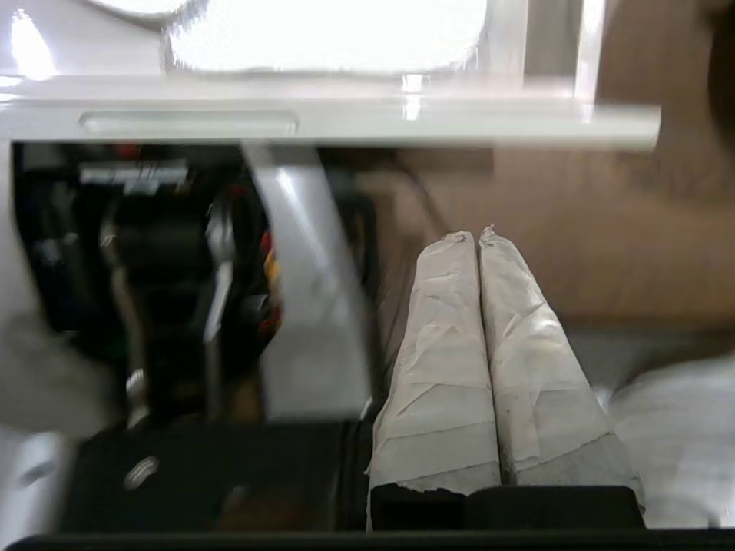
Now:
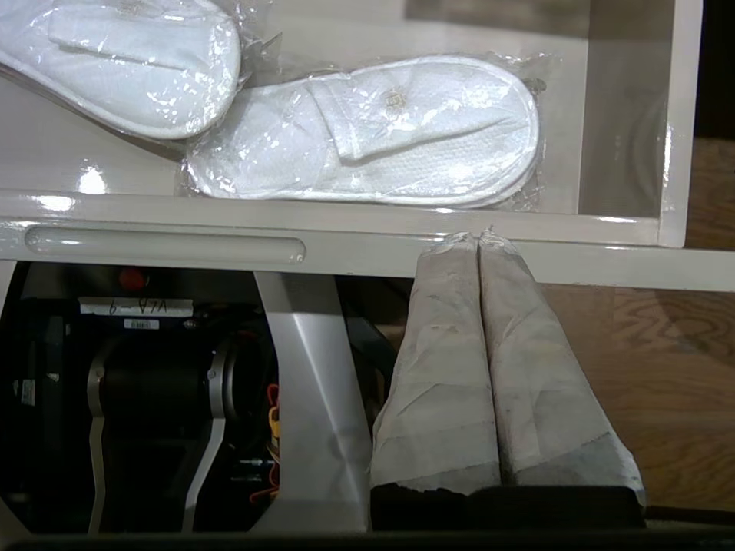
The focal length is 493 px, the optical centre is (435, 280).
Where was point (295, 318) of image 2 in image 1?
[280, 173]
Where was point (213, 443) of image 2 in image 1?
[222, 283]
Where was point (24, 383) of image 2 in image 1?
[45, 242]
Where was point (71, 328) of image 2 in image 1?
[76, 192]
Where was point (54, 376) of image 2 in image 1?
[72, 235]
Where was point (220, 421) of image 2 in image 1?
[226, 264]
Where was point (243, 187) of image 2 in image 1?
[224, 61]
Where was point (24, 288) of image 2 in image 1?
[24, 158]
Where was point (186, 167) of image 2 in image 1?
[168, 40]
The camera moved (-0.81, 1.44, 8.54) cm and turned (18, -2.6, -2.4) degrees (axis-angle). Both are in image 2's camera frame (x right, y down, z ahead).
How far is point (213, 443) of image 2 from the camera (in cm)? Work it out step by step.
Match in image 1: (222, 283)
Lens distortion: small
Corrected for the turn = (222, 283) rotated by (-18, 2.6, 2.4) degrees = (235, 433)
Parallax in x = 235 - 213 = 22 px
Pixels from centre = 235 - 435 = -200 px
Depth = (focal length * move right - pixels from centre * move ahead) / parallax = (493 * (-0.81) - (-200) * 8.54) / 22 = (-399.33 - (-1708)) / 22 = 1308.67 / 22 = 59.5 cm
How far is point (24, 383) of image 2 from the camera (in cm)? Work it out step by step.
Match in image 1: (45, 242)
Lens distortion: too large to triangulate
Depth by eye ≈ 57.7 cm
